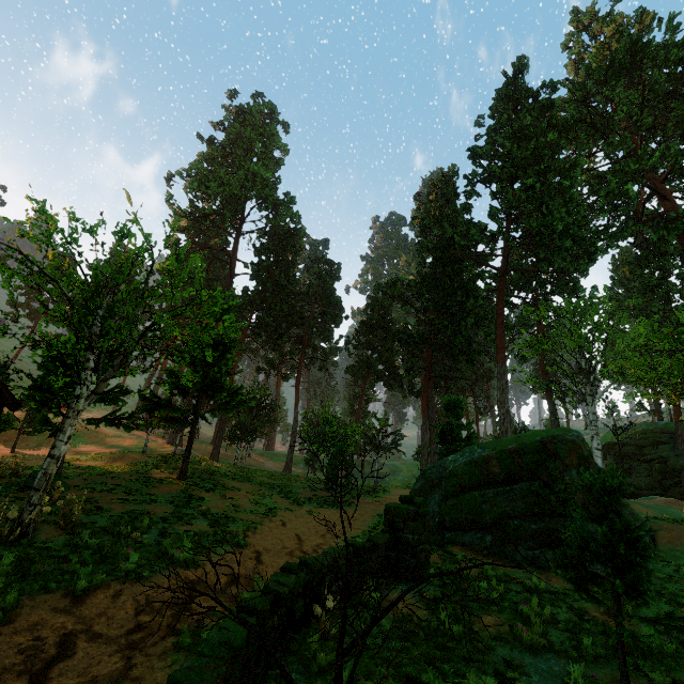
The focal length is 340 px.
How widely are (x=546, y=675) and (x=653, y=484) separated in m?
38.8

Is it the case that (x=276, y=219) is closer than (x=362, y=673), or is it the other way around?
(x=362, y=673)

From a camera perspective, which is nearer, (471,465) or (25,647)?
(25,647)

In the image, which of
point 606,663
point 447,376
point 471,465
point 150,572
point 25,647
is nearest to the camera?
point 25,647

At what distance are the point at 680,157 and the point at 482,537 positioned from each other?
32.9m

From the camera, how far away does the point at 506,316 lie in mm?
44250

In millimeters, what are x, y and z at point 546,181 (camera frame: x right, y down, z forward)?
(19505, -15329, 32594)

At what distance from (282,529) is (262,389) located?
1170 inches

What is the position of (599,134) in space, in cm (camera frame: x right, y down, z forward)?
(2385, -1929, 3173)

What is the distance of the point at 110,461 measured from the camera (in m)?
30.0

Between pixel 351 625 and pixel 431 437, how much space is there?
33659 millimetres

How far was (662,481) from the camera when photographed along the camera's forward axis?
108ft

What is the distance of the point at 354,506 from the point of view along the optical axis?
2108 cm

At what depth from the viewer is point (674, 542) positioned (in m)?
12.4

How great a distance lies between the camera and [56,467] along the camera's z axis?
10.1 m

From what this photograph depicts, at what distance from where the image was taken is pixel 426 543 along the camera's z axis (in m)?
10.3

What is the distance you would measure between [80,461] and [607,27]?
67778mm

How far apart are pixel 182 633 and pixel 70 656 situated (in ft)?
5.42

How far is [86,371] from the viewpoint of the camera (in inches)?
424

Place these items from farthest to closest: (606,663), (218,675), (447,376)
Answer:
(447,376) → (606,663) → (218,675)

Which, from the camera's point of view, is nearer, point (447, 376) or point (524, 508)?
point (524, 508)

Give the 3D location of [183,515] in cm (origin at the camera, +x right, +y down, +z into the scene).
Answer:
(-647, 708, 1394)

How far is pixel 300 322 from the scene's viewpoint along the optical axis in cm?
4472
